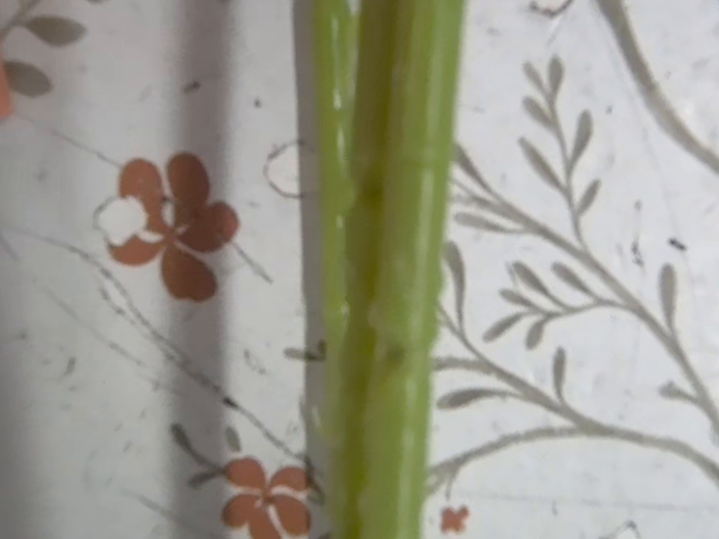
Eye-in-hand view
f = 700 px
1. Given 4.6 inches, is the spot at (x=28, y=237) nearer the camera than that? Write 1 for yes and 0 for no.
1
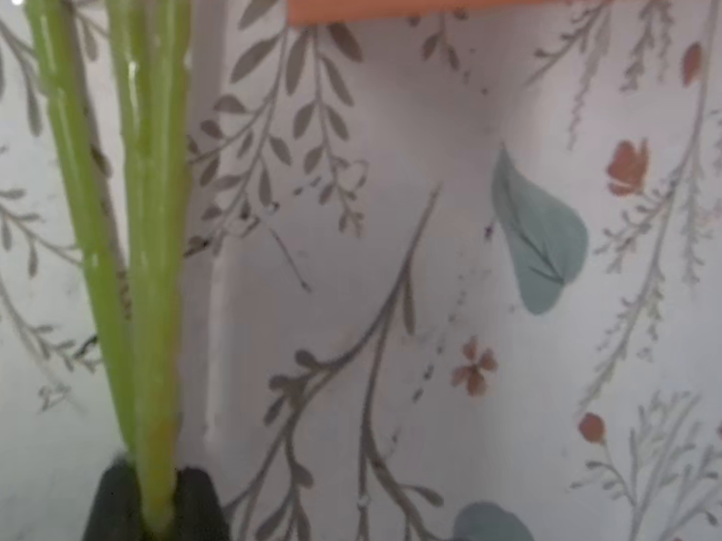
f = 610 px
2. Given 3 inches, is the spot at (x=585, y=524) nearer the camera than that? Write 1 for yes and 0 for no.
0
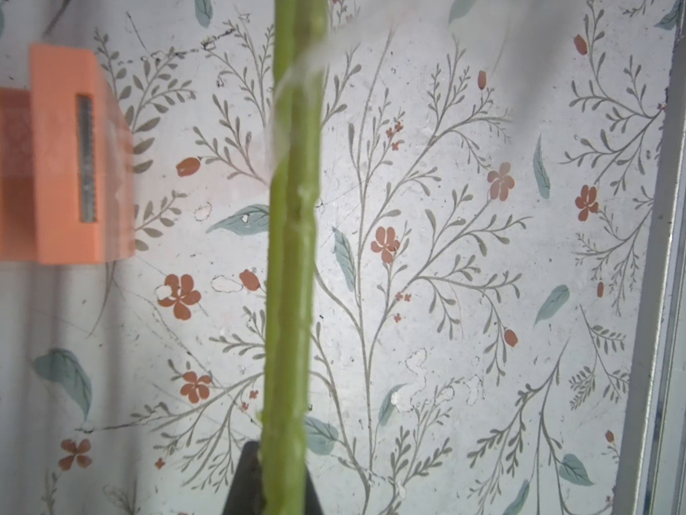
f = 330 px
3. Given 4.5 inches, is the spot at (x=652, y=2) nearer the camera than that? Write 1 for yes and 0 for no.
0
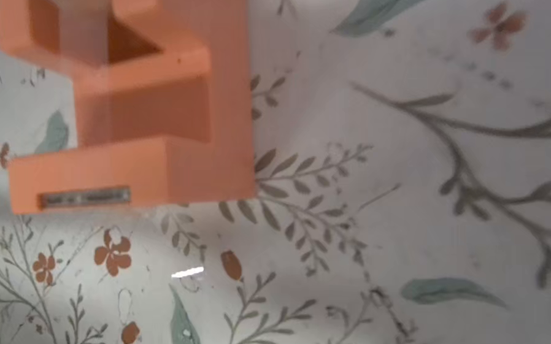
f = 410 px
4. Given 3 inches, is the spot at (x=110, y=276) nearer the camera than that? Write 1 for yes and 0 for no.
0
